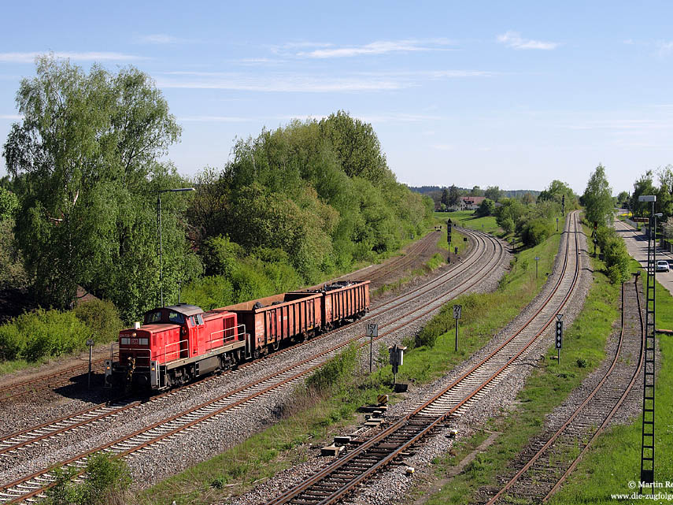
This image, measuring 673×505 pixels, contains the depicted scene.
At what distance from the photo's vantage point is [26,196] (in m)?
34.5

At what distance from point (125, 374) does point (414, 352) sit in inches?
626

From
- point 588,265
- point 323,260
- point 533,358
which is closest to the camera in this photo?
point 533,358

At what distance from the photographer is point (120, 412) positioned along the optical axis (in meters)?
21.8

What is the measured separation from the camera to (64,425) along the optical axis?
20322mm

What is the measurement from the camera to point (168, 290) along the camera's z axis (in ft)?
119

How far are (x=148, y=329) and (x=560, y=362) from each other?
19917 mm

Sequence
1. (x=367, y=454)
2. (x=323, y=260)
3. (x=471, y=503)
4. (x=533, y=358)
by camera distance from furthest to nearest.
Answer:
(x=323, y=260) → (x=533, y=358) → (x=367, y=454) → (x=471, y=503)

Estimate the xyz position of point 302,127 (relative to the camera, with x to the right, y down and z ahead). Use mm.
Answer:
(-4302, -15902, 76185)

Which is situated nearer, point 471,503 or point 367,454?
point 471,503

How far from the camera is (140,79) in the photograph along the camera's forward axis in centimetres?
4021

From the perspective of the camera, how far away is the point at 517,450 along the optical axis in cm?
1800

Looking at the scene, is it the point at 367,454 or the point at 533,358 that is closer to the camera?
the point at 367,454

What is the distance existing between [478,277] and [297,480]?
55567 mm

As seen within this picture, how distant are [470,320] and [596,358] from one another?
1107 centimetres

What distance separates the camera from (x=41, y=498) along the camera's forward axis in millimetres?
14807

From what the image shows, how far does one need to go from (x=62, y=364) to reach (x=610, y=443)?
921 inches

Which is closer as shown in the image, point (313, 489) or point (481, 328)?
point (313, 489)

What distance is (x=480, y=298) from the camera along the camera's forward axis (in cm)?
4795

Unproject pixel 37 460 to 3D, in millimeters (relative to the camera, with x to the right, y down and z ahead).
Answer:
(-8607, 5980, 17244)

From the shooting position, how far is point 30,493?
14.9 meters

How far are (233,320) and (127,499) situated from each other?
564 inches

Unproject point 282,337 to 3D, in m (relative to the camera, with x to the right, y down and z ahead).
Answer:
(-2.92, 4.58, 32.28)
